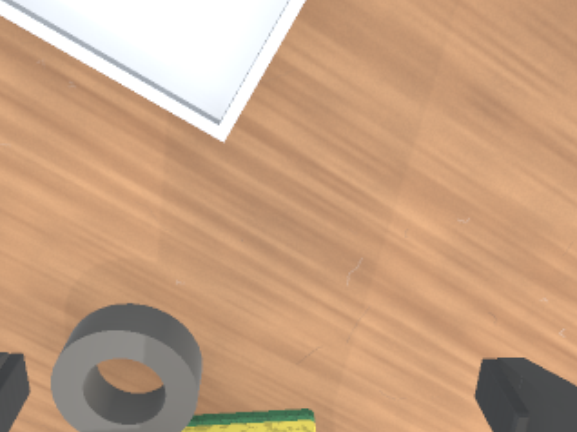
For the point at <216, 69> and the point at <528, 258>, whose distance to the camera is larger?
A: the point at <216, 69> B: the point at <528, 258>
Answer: B: the point at <528, 258>
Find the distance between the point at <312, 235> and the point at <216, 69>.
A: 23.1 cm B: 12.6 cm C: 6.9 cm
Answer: C: 6.9 cm
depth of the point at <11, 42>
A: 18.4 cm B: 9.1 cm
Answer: A: 18.4 cm
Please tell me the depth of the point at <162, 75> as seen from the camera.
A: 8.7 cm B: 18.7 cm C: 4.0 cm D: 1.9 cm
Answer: B: 18.7 cm
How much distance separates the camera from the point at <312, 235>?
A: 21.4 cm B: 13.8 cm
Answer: A: 21.4 cm
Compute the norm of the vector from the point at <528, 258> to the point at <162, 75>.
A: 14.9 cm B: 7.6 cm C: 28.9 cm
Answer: A: 14.9 cm
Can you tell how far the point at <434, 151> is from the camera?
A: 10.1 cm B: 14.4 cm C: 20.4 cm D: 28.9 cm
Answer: C: 20.4 cm
